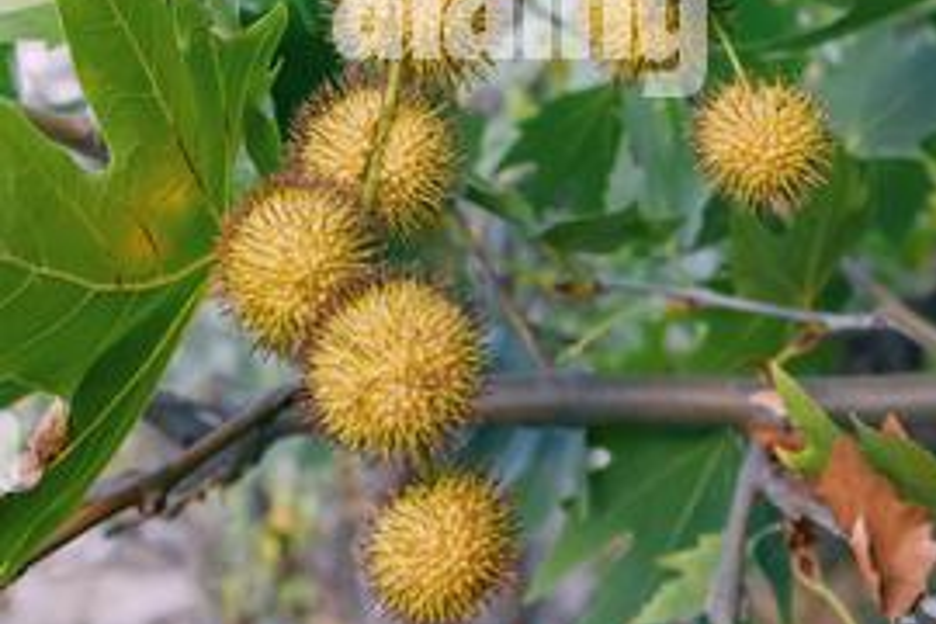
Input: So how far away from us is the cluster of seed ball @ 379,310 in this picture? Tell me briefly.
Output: It's about 43.4 centimeters away.
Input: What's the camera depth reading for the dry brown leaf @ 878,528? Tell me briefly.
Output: I'd estimate 43.0 centimeters.
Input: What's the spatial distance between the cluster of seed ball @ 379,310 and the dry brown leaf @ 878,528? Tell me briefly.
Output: Straight line: 8.1 centimeters.
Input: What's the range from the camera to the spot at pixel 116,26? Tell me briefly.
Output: Close to 41.8 centimeters.
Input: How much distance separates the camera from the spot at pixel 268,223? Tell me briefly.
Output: It's roughly 43.0 centimeters from the lens.
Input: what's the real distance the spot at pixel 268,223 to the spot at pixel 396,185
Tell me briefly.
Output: I'd say 2.2 centimeters.
